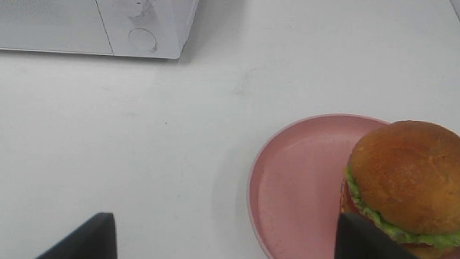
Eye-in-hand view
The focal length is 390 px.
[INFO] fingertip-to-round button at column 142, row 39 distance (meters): 0.429
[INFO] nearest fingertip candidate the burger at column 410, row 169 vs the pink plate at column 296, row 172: burger
